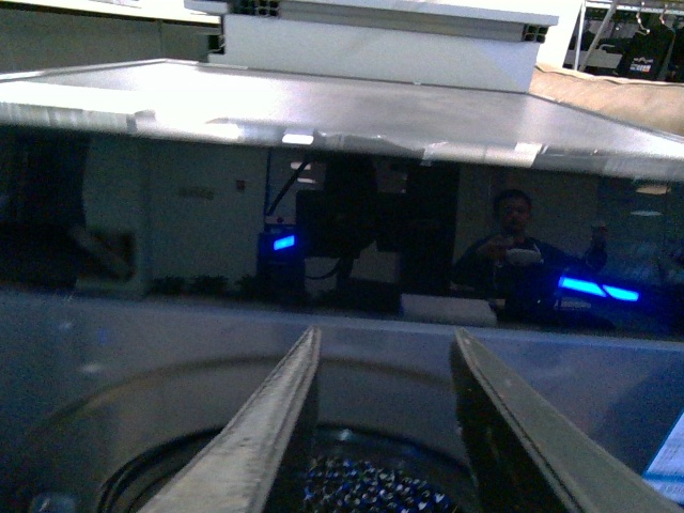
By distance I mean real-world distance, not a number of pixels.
<question>Estimate the distance that separates the spot at pixel (51,416) and the spot at pixel (463,354). Round it.</question>
<answer>Somewhere around 35 centimeters.</answer>
<question>Range to the spot at pixel (112,494)? Round it.</question>
<answer>Its depth is about 34 centimeters.</answer>
<question>Range to the spot at pixel (610,95)? Round it.</question>
<answer>About 74 centimeters.</answer>
<question>Which is further into the scene, the spot at pixel (239,460) or the spot at pixel (301,477)?</question>
<answer>It would be the spot at pixel (301,477).</answer>
<question>What is the depth separation between the spot at pixel (462,407) and the spot at pixel (51,416), the farther of the two? Round it.</question>
<answer>About 23 centimeters.</answer>
